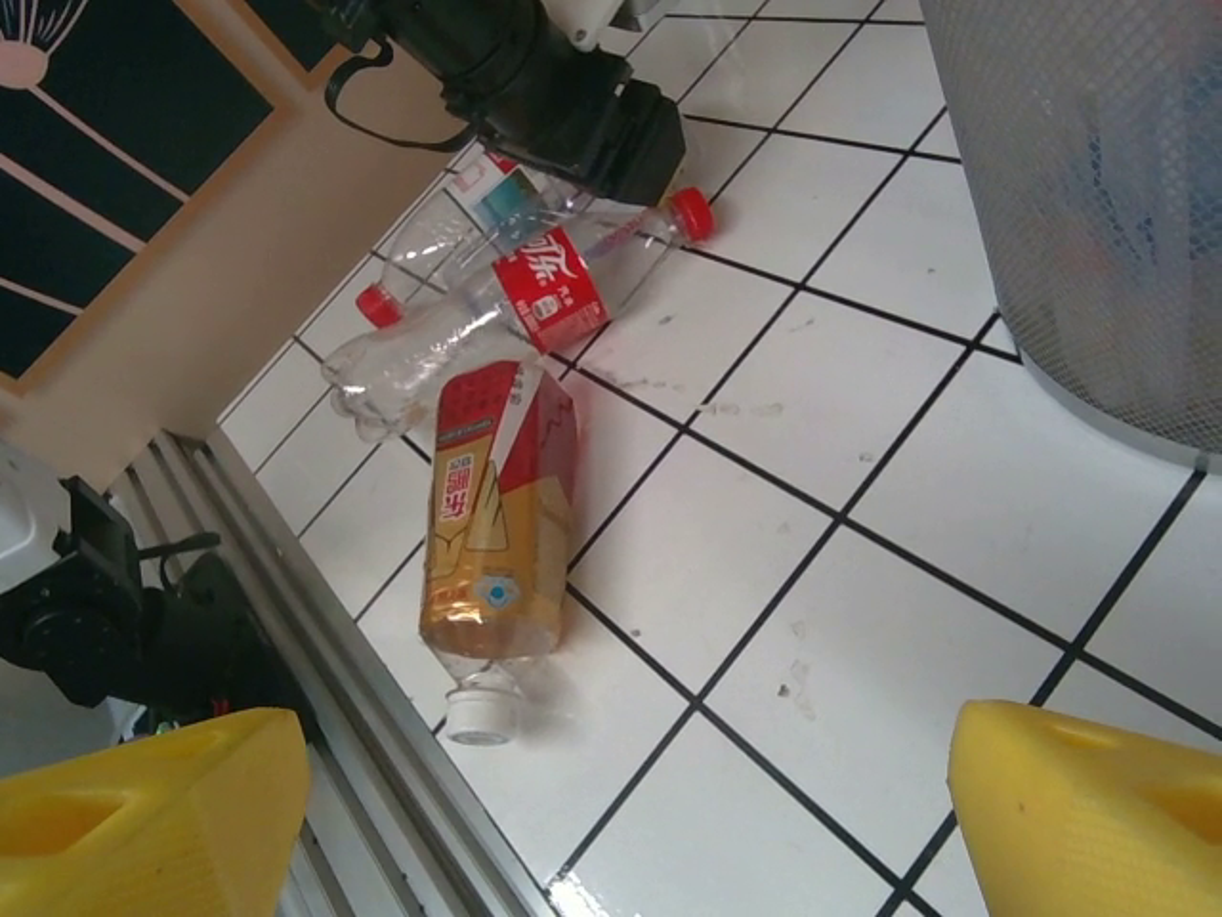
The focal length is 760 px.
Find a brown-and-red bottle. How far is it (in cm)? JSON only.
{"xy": [497, 533], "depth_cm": 33.3}
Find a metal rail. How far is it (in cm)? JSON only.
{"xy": [363, 688], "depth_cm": 40.9}
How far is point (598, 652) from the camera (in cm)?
34.9
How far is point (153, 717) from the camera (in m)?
0.479
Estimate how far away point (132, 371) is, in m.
0.652
